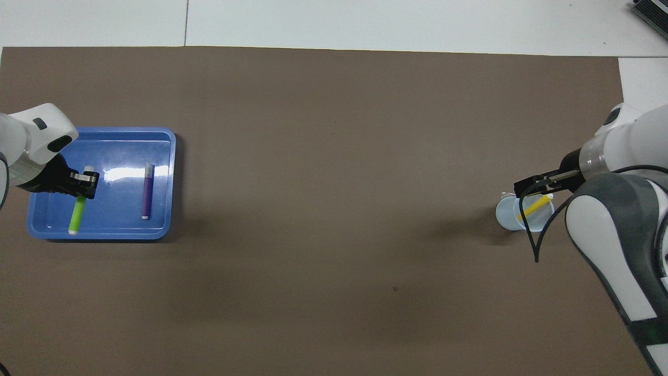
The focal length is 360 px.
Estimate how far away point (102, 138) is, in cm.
88.4
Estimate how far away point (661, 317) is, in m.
0.33
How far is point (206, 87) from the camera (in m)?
0.92
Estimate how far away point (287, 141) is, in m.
0.90
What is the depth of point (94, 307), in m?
0.82
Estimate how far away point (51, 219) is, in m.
0.86
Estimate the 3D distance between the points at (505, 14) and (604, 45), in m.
0.27
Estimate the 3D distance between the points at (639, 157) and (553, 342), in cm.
59.6
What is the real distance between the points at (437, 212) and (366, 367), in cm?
39.9
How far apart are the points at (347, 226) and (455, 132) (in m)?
0.36
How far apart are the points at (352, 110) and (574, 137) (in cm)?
56.3
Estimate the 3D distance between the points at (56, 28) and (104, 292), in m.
0.70
